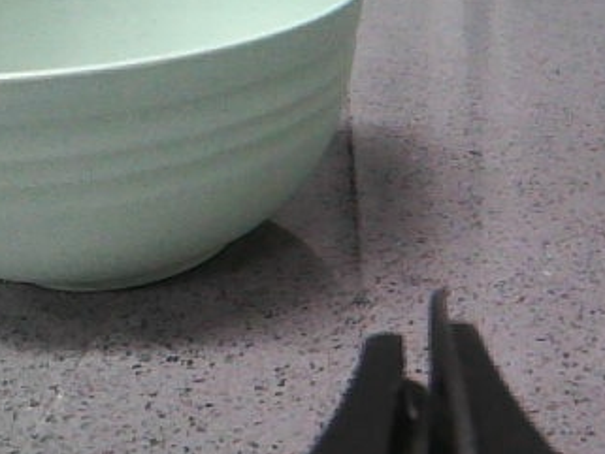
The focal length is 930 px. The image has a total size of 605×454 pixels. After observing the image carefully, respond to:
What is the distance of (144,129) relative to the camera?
0.855 ft

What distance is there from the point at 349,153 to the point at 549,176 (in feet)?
0.31

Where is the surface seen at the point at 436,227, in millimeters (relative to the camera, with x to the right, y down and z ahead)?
(52, 0, 359)

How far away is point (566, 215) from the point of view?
35.9cm

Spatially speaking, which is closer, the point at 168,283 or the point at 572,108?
the point at 168,283

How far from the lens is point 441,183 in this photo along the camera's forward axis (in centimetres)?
39.4

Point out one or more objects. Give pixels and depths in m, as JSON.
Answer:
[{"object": "bowl", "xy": [83, 104], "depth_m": 0.251}]

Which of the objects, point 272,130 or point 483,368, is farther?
point 272,130

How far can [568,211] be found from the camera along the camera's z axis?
0.36m

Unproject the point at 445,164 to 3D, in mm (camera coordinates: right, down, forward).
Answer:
(64, -28, 412)

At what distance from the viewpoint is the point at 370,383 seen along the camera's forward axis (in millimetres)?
99

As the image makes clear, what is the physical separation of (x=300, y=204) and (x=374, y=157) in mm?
56

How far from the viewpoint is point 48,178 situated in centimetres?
26.4

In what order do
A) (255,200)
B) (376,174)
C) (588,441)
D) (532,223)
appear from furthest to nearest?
1. (376,174)
2. (532,223)
3. (255,200)
4. (588,441)

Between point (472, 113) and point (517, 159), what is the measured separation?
0.06 metres

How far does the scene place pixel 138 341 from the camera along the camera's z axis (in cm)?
30.7

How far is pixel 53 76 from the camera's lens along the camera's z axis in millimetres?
245

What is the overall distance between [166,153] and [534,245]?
0.479ft
